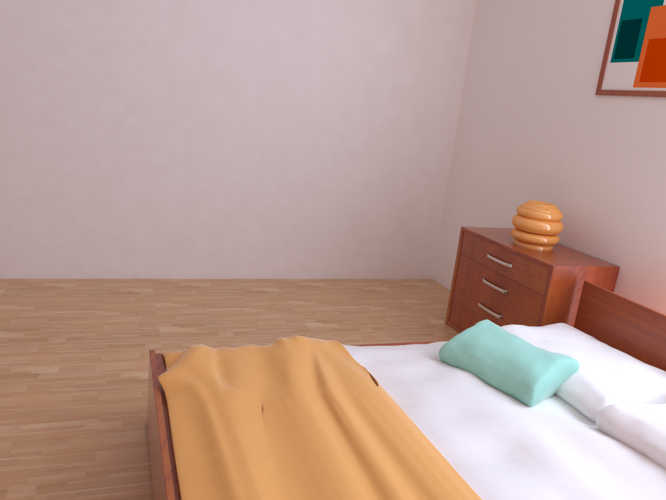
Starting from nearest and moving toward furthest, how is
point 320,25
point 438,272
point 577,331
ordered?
point 577,331, point 320,25, point 438,272

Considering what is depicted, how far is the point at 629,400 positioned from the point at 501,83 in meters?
2.40

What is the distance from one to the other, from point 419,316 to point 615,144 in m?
1.50

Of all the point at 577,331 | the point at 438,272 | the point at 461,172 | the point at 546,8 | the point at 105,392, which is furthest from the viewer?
the point at 438,272

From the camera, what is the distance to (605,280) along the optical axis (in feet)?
9.37

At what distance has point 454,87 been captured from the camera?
13.7 feet

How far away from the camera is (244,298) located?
11.9 ft

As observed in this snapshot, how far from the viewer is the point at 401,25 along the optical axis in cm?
392

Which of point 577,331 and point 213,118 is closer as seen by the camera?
point 577,331

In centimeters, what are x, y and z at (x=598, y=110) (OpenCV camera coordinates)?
(139, -73, 301)

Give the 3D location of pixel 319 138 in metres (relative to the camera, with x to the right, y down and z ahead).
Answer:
(-0.10, -0.76, 3.93)

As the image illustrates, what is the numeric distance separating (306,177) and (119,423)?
2.23m

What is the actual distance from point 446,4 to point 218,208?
2.10 metres

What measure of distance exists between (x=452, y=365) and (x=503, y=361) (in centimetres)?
20

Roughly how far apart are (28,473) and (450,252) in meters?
3.17

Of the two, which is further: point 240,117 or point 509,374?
point 240,117

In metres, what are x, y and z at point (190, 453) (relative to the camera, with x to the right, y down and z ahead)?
(-0.38, 0.54, 1.52)

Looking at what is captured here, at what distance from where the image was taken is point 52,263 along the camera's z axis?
11.7 ft

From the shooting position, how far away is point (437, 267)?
14.7 feet

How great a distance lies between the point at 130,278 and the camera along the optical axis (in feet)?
12.3

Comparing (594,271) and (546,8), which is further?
(546,8)

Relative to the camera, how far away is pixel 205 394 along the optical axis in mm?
1788

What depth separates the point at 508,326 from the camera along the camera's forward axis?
8.17ft
